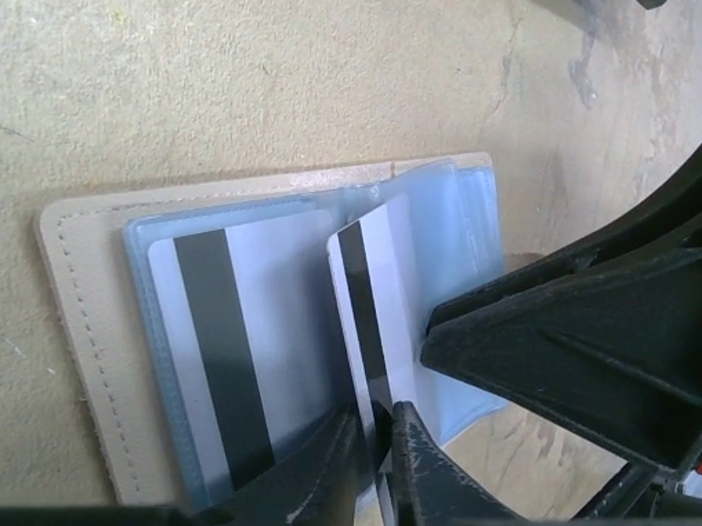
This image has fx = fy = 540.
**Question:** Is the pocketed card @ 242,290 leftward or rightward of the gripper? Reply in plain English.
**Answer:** Aligning the TCP with the pocketed card @ 242,290 requires a shift to the left.

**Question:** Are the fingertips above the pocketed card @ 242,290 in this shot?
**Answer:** No.

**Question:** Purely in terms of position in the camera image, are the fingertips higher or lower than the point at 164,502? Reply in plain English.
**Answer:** The fingertips are higher in the camera image.

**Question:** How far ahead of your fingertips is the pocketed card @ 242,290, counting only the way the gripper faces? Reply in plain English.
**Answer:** In the pointing direction, the distance still to close between the jaws and the pocketed card @ 242,290 is 0.7 cm.

